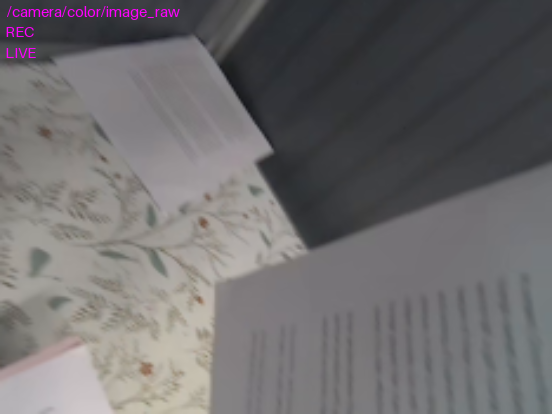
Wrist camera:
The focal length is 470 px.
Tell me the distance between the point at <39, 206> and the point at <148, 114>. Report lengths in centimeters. 22.0 cm.
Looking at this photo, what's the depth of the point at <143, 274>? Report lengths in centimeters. 46.0 cm.
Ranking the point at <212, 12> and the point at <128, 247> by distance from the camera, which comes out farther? The point at <212, 12>.
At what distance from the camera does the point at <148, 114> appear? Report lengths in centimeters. 59.5 cm.
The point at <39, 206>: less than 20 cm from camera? No.
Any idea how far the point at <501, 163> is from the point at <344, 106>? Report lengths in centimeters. 20.3 cm.
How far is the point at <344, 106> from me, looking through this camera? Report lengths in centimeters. 71.0 cm.
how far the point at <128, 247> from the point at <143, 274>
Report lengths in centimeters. 3.1 cm.
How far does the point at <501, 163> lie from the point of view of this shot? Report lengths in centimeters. 63.0 cm.
